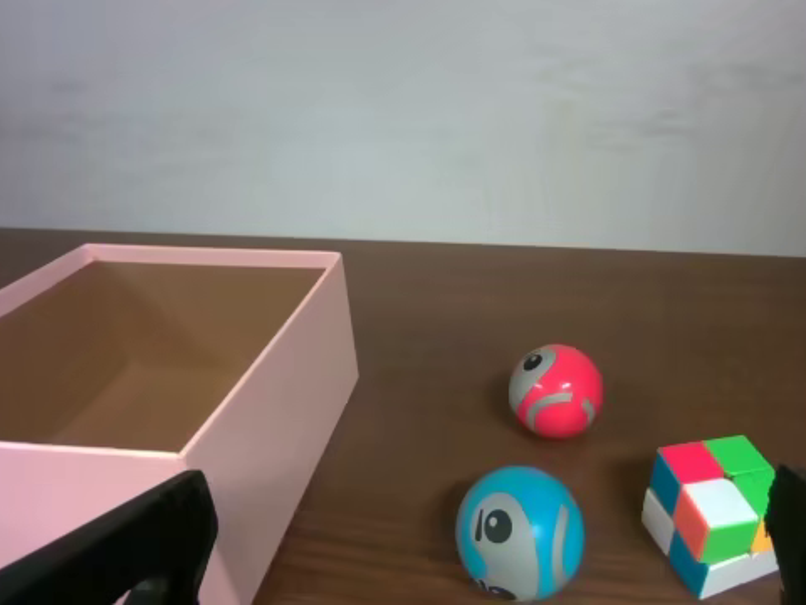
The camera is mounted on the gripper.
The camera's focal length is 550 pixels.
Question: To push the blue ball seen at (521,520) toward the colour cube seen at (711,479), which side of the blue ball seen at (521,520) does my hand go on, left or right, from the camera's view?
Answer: left

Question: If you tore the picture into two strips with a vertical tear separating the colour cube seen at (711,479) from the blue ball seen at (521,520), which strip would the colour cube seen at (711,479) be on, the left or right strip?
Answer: right

